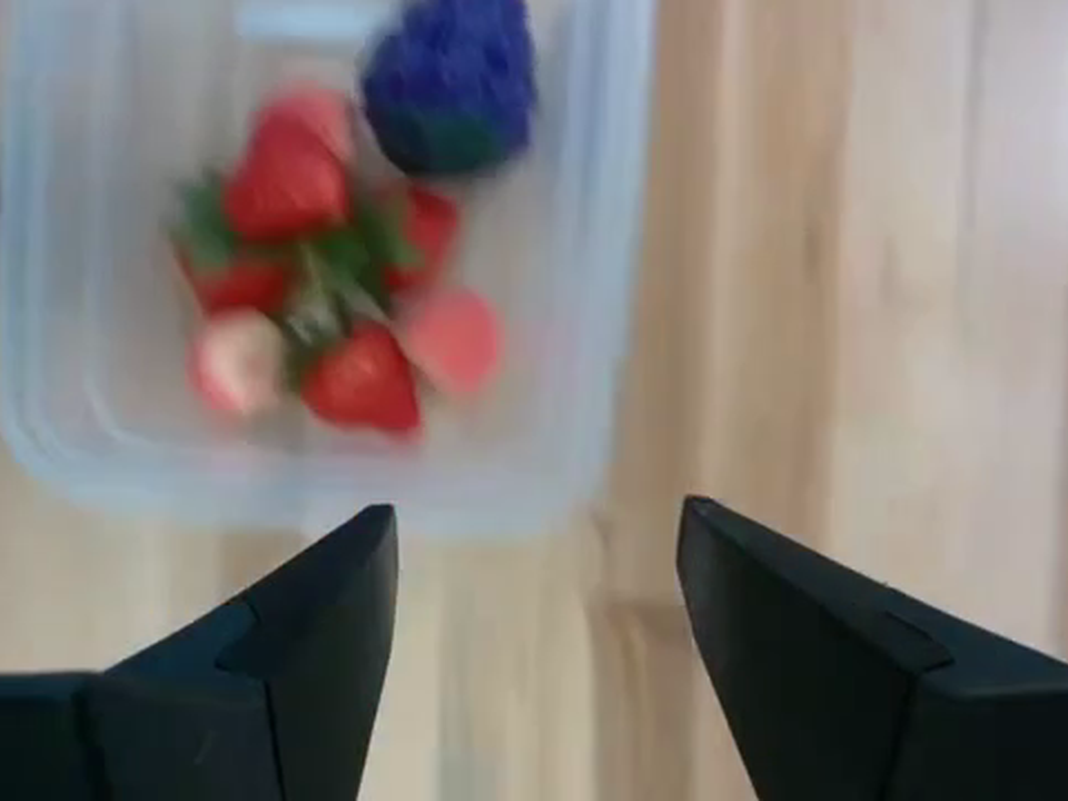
what depth is the red strawberry seen at column 359, row 386 at
Answer in inches. A rough figure will do.
8
Does a 0.8 inches opening suffice to grasp the red strawberry seen at column 359, row 386 across its width? Yes or no?
No
